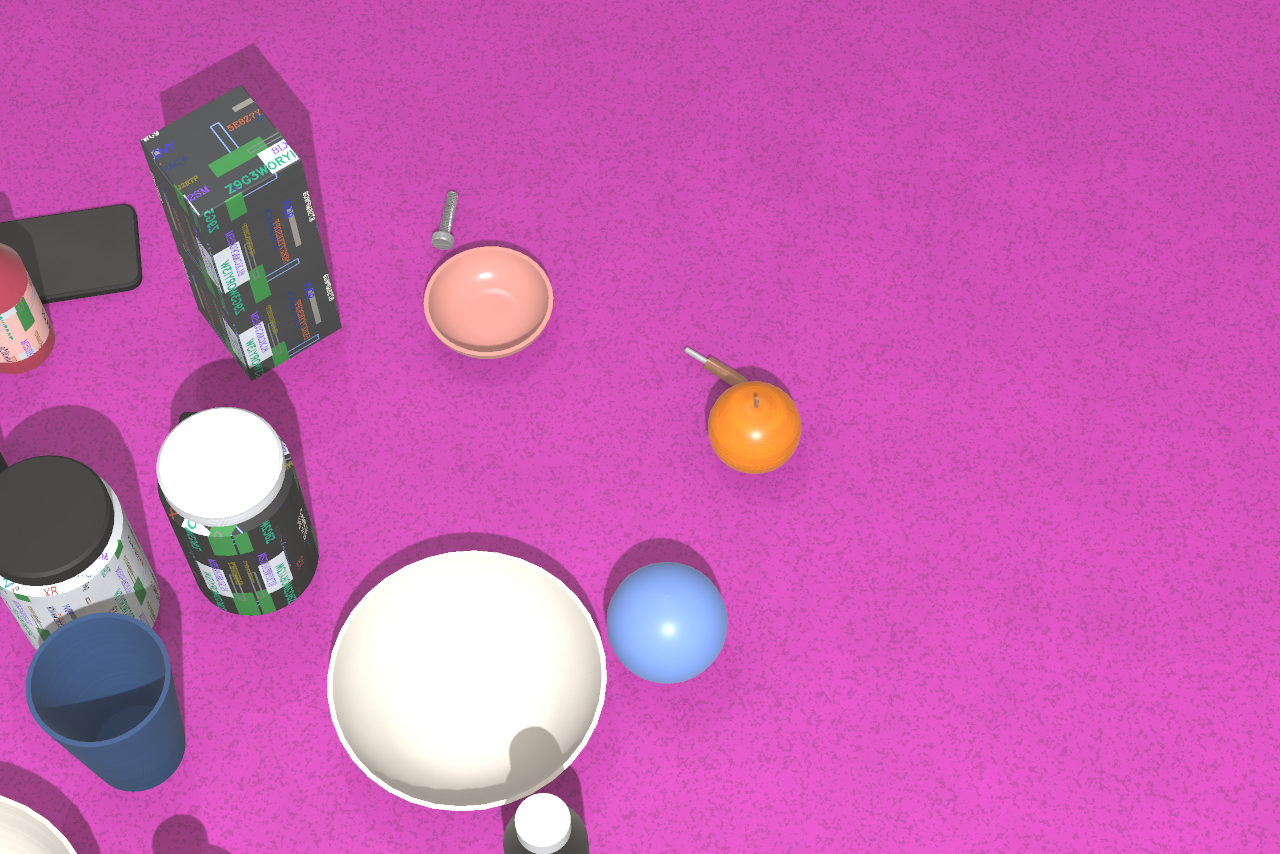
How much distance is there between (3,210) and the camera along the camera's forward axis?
4.880 ft

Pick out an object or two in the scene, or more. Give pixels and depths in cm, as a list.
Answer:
- jar [68,548]: 121.4 cm
- bowl [467,680]: 131.2 cm

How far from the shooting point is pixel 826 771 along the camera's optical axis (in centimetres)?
128.7

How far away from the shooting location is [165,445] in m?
1.240

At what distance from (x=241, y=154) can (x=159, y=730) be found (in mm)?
341

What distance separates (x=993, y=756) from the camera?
1.291 metres

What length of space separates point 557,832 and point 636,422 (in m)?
0.343

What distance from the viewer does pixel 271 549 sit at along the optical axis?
4.160 feet

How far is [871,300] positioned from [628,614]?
31.4cm

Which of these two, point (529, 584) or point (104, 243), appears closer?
point (529, 584)

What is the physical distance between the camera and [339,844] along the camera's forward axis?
49.87 inches

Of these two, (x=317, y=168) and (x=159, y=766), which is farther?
(x=317, y=168)

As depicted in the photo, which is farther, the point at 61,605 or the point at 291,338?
the point at 291,338

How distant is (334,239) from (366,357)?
0.099 metres

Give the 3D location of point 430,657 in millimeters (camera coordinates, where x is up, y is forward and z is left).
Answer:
(-142, 1319, 129)

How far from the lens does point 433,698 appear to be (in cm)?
130.7

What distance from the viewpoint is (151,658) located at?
4.085 feet

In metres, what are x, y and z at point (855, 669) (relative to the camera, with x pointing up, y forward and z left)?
(-0.149, 1.319, -0.133)
